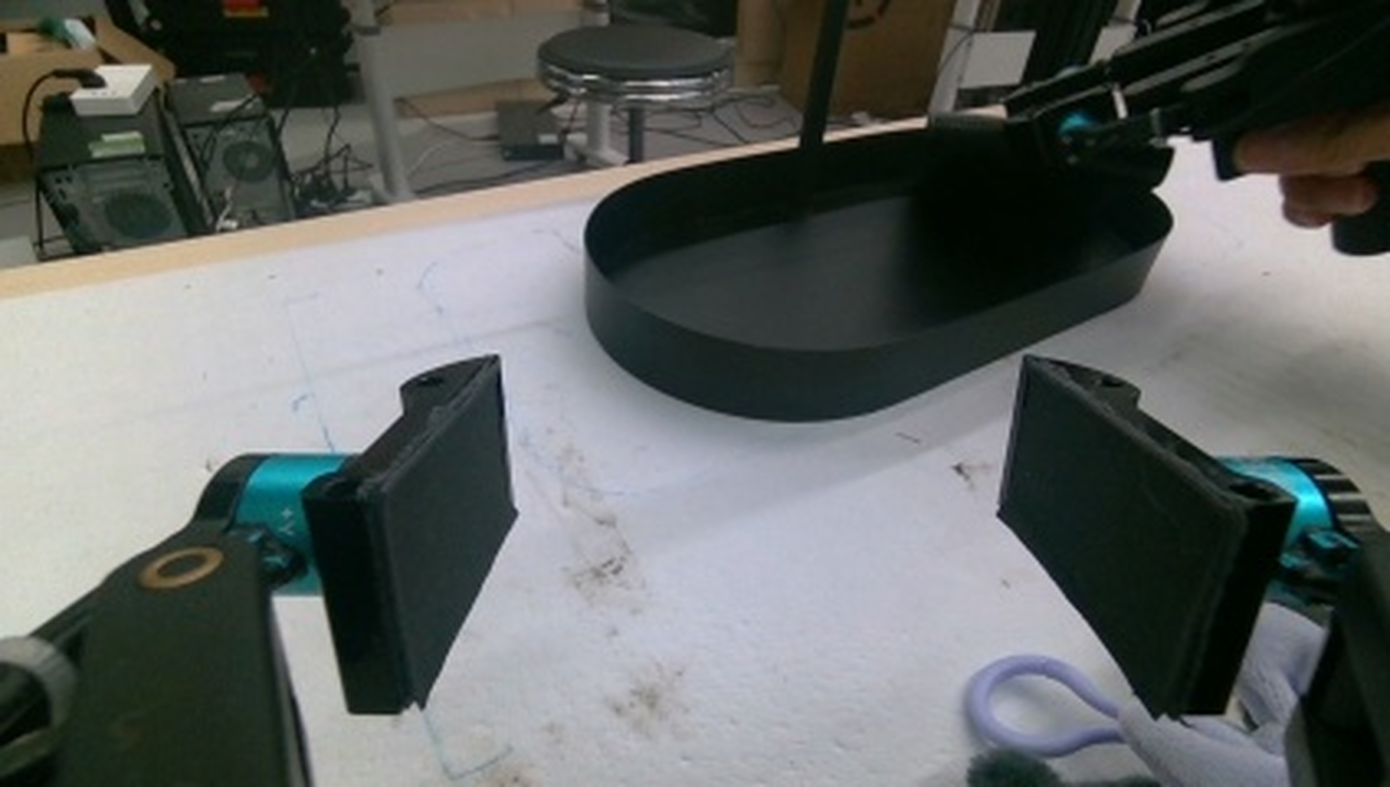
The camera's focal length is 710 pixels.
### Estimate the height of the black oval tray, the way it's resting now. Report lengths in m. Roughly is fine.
approx. 0.03 meters

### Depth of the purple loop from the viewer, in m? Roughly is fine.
approx. 0.17 meters

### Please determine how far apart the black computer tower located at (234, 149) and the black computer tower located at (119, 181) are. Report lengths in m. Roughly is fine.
approx. 0.26 meters

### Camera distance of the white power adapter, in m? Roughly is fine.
approx. 1.21 meters

